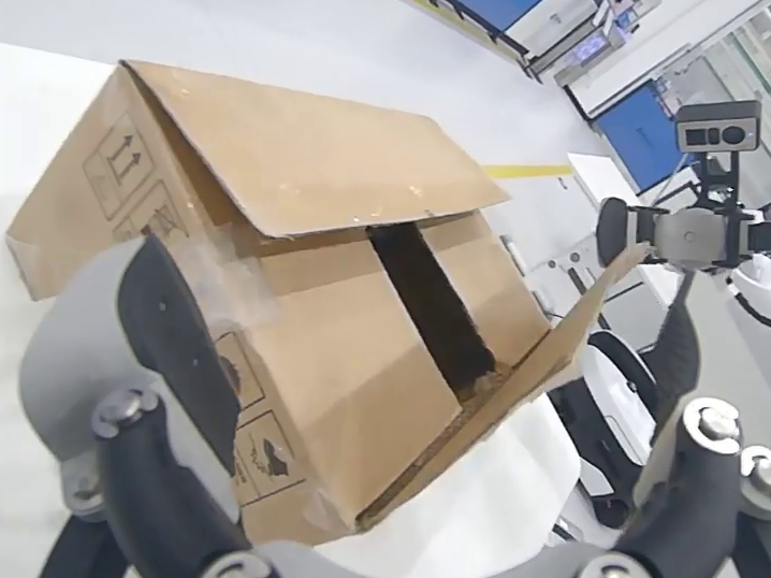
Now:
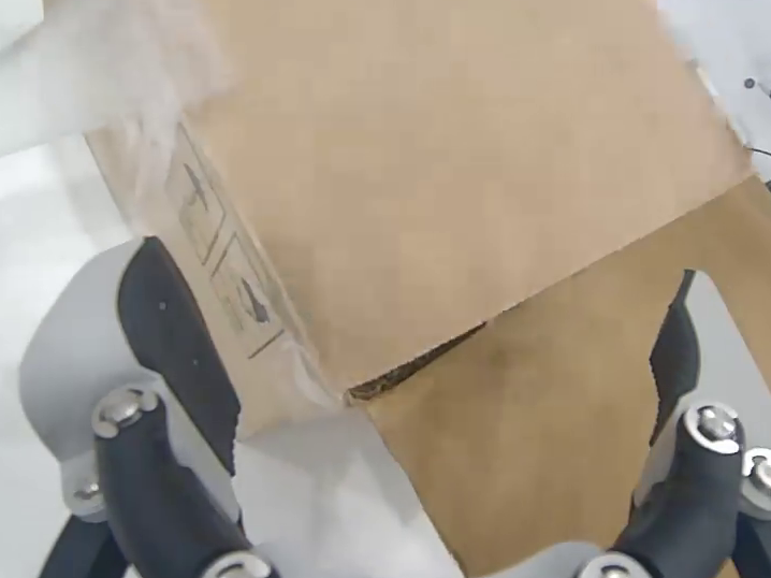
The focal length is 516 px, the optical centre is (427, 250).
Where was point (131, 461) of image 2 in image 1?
on the gripper
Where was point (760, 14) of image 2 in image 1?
[555, 202]
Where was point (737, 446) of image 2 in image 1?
on the gripper
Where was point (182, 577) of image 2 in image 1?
on the gripper
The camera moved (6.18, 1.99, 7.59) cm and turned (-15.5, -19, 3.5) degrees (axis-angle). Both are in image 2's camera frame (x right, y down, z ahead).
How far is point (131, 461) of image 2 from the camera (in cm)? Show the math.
In image 1: it moves with the camera, so can't triangulate
Depth ≈ 7.2 cm
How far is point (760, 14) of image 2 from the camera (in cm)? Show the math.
In image 1: (555, 202)
Lens distortion: too large to triangulate
Depth ≈ 289.4 cm
